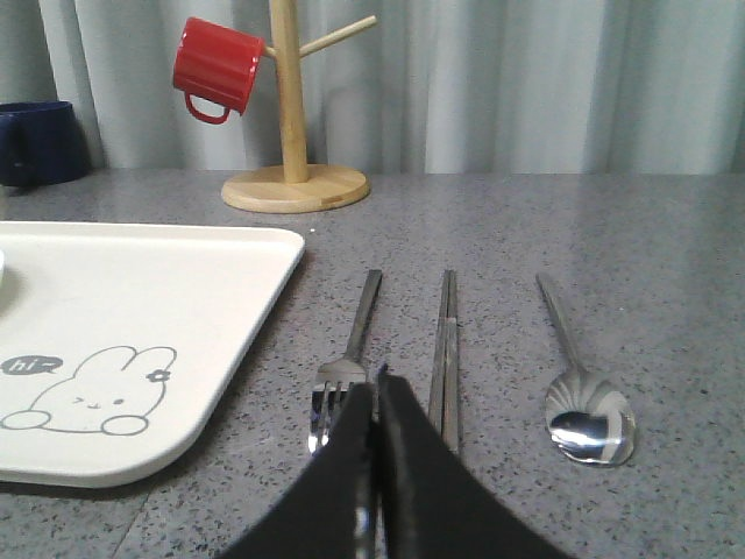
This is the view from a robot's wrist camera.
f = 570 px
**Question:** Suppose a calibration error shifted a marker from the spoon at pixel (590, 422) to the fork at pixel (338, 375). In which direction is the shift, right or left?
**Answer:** Left.

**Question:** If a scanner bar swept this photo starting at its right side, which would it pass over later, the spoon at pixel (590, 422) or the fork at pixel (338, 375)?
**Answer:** The fork.

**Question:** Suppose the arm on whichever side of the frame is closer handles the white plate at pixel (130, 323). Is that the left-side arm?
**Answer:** Yes.

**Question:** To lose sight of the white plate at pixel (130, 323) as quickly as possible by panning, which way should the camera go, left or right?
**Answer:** Right.

